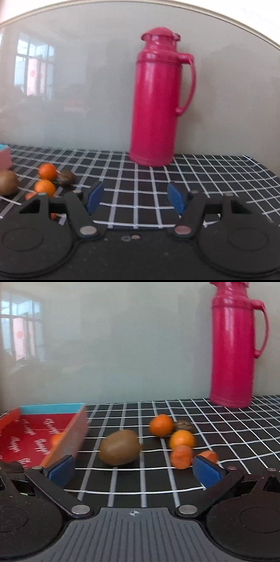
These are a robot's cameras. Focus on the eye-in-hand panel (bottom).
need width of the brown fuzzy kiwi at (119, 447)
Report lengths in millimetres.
64 millimetres
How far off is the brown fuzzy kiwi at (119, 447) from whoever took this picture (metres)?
0.253 metres
